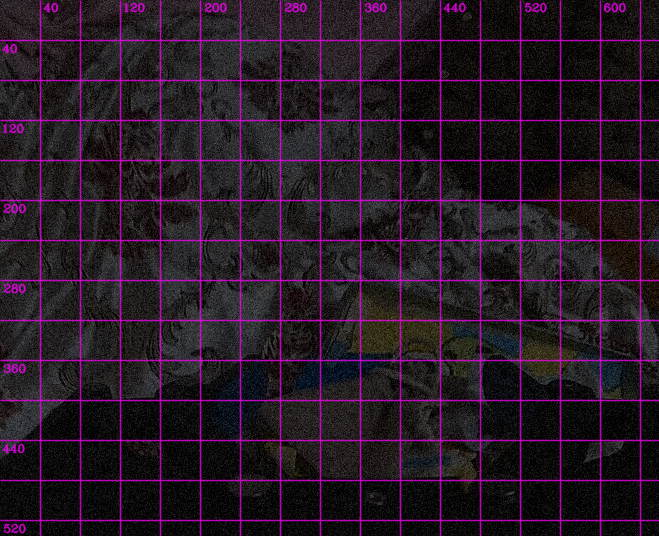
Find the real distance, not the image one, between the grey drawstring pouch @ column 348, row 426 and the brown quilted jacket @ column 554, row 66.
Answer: 0.764 meters
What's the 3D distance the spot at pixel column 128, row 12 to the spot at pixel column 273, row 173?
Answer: 0.441 meters
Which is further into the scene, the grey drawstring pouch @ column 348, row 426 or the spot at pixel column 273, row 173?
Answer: The spot at pixel column 273, row 173
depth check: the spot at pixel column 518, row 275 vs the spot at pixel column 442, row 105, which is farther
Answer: The spot at pixel column 442, row 105
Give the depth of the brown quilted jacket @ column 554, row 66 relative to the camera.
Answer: 0.681 meters
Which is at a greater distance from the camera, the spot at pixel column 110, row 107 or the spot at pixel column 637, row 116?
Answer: The spot at pixel column 637, row 116
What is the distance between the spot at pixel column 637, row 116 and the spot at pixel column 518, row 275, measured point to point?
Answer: 0.481 meters
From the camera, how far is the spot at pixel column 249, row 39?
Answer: 0.632 meters
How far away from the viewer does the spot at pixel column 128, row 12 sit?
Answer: 0.591 meters
